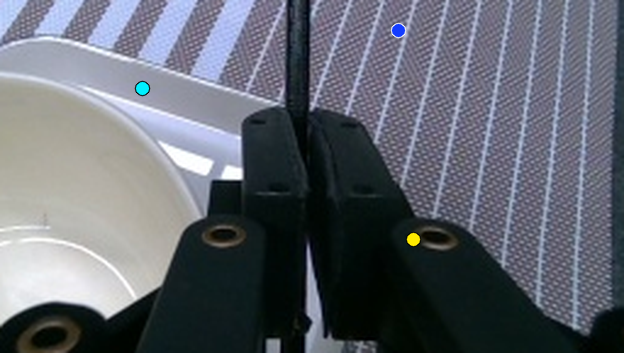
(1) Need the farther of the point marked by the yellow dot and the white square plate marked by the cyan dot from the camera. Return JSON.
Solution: {"result": "white square plate marked by the cyan dot"}
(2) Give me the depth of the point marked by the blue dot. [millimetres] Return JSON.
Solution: {"result_mm": 217}
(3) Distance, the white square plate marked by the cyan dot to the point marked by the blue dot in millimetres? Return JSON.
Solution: {"result_mm": 105}
